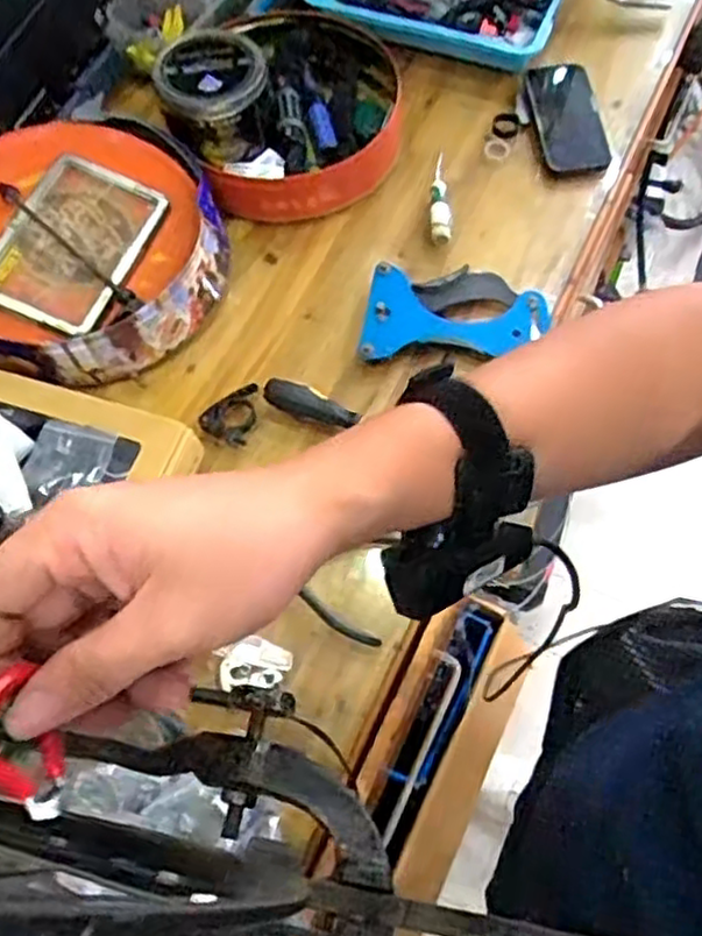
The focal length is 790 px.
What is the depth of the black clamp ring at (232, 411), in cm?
78.8
